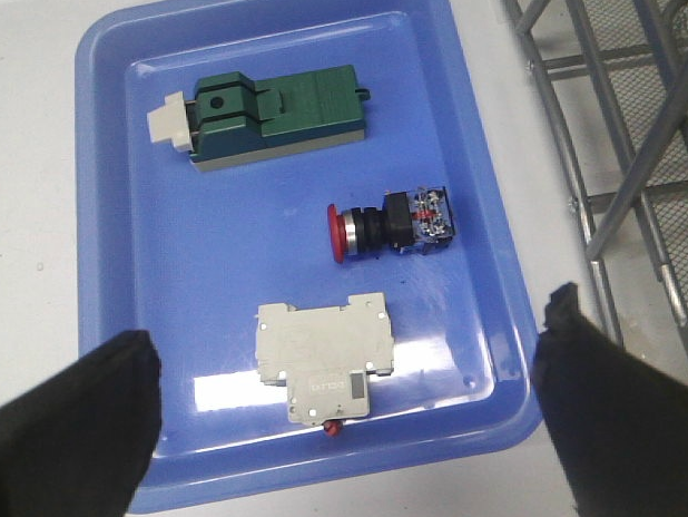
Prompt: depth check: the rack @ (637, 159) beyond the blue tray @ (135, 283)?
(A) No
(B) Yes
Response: A

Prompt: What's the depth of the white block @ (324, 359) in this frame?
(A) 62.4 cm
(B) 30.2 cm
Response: B

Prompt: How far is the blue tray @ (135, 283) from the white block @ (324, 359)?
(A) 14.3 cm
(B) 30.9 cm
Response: A

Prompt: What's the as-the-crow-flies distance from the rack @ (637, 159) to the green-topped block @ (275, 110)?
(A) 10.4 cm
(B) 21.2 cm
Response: B

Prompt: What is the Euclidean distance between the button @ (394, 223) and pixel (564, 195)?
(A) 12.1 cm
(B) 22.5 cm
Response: A

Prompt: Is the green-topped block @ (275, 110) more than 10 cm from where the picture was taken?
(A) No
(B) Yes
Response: B

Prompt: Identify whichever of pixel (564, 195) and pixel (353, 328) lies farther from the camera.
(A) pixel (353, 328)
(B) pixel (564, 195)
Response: B

